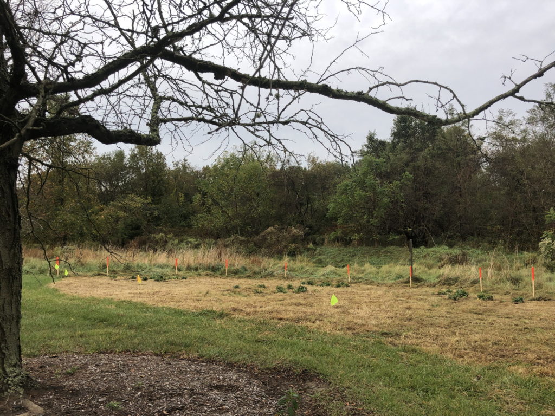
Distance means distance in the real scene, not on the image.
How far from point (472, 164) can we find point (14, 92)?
77.9 feet

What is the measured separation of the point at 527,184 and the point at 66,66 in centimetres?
2141

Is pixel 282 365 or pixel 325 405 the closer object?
pixel 325 405

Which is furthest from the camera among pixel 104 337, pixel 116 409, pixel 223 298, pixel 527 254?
pixel 527 254

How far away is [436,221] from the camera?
23500mm

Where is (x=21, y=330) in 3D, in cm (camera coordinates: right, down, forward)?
(-388, 186, 604)

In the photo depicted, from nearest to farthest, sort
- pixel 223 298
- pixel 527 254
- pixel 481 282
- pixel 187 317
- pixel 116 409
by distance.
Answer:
1. pixel 116 409
2. pixel 187 317
3. pixel 223 298
4. pixel 481 282
5. pixel 527 254

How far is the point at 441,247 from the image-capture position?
19.6 metres

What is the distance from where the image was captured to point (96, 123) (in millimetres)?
3332

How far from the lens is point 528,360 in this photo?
16.5 ft

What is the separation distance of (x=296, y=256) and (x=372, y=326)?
46.5 ft

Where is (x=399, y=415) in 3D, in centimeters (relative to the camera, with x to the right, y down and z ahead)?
(102, 173, 333)

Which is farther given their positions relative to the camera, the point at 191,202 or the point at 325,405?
the point at 191,202

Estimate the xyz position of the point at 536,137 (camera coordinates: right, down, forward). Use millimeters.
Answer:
(12341, -3347, 19000)

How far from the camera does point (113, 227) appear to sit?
907 inches

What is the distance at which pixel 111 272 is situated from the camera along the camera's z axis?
16062 mm

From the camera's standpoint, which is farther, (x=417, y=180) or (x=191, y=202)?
(x=191, y=202)

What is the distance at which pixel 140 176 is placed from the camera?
31359 millimetres

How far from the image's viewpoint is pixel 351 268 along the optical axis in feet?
55.2

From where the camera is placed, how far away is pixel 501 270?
521 inches

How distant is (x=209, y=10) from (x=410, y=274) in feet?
37.5

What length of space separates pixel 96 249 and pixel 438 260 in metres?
16.6

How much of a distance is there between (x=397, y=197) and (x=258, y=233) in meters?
9.31
